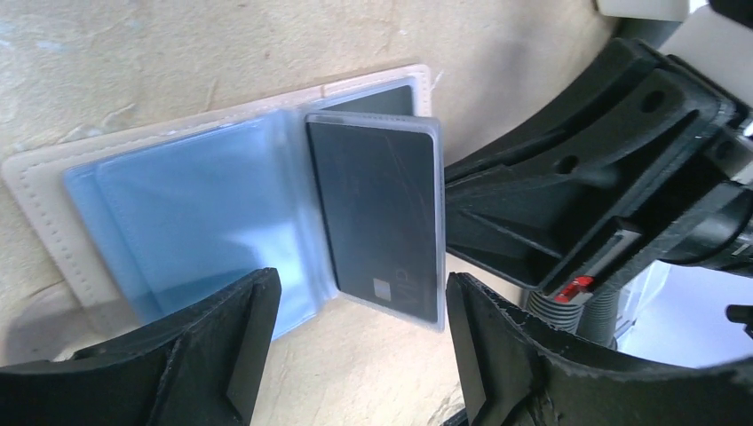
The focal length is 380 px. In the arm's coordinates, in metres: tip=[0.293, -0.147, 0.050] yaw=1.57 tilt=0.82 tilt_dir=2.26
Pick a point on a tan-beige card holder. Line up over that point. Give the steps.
Tan-beige card holder: at (36, 190)
Going straight down, the gripper lands at: (314, 246)
Offset right in the picture ≈ -0.088 m
Offset up in the picture ≈ 0.042 m
Picture right, in the arm's axes = (cos(yaw), sin(yaw)) = (cos(1.57), sin(1.57)) = (0.001, 1.000)
Picture up, in the arm's axes = (-sin(yaw), cos(yaw)) = (-1.000, 0.001)
Move = offset right × picture right + offset up × picture up = -0.088 × (0.001, 1.000) + 0.042 × (-1.000, 0.001) = (-0.042, -0.088) m
New position = tip + move = (0.293, -0.147) + (-0.042, -0.088) = (0.251, -0.235) m
Length of the move = √((-0.042)² + (-0.088)²) = 0.098 m
Lined up before the move (within 0.02 m)? 0.098 ≥ 0.02, so no
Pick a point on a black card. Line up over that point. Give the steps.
Black card: at (377, 214)
Going straight down, the gripper lands at: (314, 246)
Offset right in the picture ≈ 0.012 m
Offset up in the picture ≈ 0.022 m
Picture right, in the arm's axes = (cos(yaw), sin(yaw)) = (cos(1.57), sin(1.57)) = (0.001, 1.000)
Picture up, in the arm's axes = (-sin(yaw), cos(yaw)) = (-1.000, 0.001)
Move = offset right × picture right + offset up × picture up = 0.012 × (0.001, 1.000) + 0.022 × (-1.000, 0.001) = (-0.022, 0.012) m
New position = tip + move = (0.293, -0.147) + (-0.022, 0.012) = (0.271, -0.135) m
Length of the move = √((-0.022)² + 0.012²) = 0.025 m
Lined up before the move (within 0.02 m)? 0.025 ≥ 0.02, so no
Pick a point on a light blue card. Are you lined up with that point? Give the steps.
Light blue card: at (186, 214)
Going straight down, the gripper lands at: (314, 246)
Offset right in the picture ≈ -0.049 m
Offset up in the picture ≈ 0.026 m
Picture right, in the arm's axes = (cos(yaw), sin(yaw)) = (cos(1.57), sin(1.57)) = (0.001, 1.000)
Picture up, in the arm's axes = (-sin(yaw), cos(yaw)) = (-1.000, 0.001)
Move = offset right × picture right + offset up × picture up = -0.049 × (0.001, 1.000) + 0.026 × (-1.000, 0.001) = (-0.026, -0.049) m
New position = tip + move = (0.293, -0.147) + (-0.026, -0.049) = (0.267, -0.196) m
Length of the move = √((-0.026)² + (-0.049)²) = 0.055 m
Lined up (within 0.02 m)? 0.055 ≥ 0.02, so no
